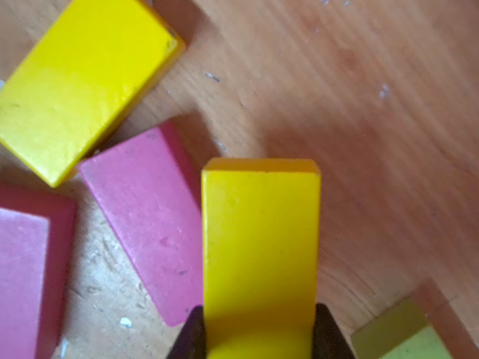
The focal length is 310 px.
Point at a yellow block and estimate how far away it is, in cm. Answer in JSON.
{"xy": [98, 61], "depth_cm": 9.0}
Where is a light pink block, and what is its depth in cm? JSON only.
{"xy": [15, 226], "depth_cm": 9.8}
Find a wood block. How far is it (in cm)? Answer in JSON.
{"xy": [141, 178], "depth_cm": 9.7}
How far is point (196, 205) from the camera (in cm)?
10.0
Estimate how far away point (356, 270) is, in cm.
12.4
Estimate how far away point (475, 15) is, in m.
0.108
